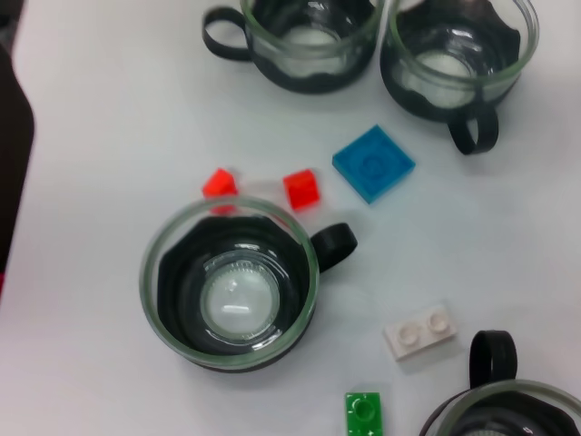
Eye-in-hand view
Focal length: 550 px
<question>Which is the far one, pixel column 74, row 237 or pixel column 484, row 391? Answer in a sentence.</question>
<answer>Of pixel column 74, row 237 and pixel column 484, row 391, the more remote from the camera is pixel column 74, row 237.</answer>
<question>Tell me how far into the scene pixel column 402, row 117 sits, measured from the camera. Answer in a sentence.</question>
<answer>Pixel column 402, row 117 appears at a camera distance of 0.317 m.</answer>
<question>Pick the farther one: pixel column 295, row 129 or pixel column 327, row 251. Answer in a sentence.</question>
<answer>For pixel column 295, row 129 versus pixel column 327, row 251, the deeper object is pixel column 295, row 129.</answer>
